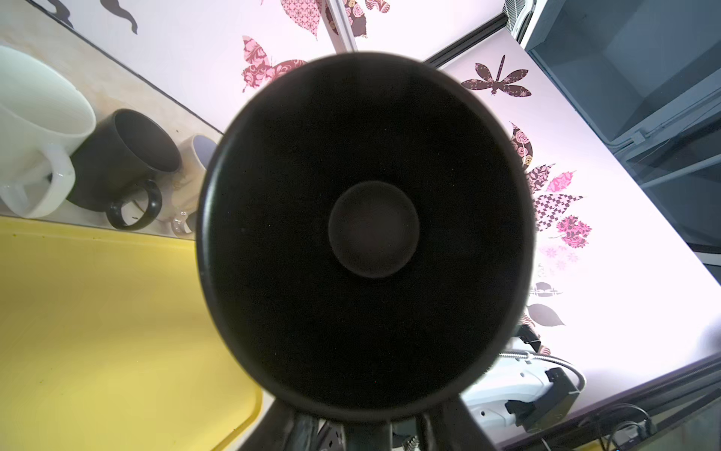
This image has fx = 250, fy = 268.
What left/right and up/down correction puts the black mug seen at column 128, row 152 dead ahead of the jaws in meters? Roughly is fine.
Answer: left: 0.25 and up: 0.02
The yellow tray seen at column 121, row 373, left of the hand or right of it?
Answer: left
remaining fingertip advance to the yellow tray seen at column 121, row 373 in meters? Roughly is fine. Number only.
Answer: 0.10
